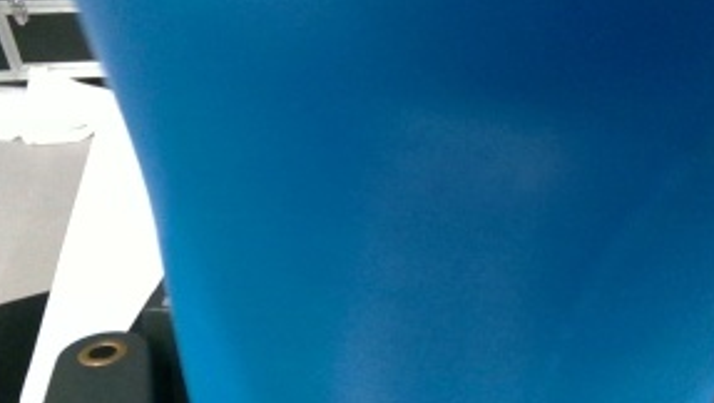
Figure out the depth difference between pixel (41, 13) and the closer pixel (299, 399)

It's 174.4 centimetres farther away.

Straight-line distance, pixel (90, 85) to pixel (299, 399)?

Approximately 221.4 centimetres.

Now determine: pixel (165, 381) or pixel (252, 314), which is farther from the camera?

That's pixel (165, 381).

For this image, is the camera closer to pixel (78, 120) or not, when compared with pixel (463, 205)?

nope

distance camera pixel (90, 85)

The depth is 198.2 centimetres.

How far apart are pixel (78, 120) and pixel (252, 314) in real space, point to point?

The distance is about 203.7 centimetres.

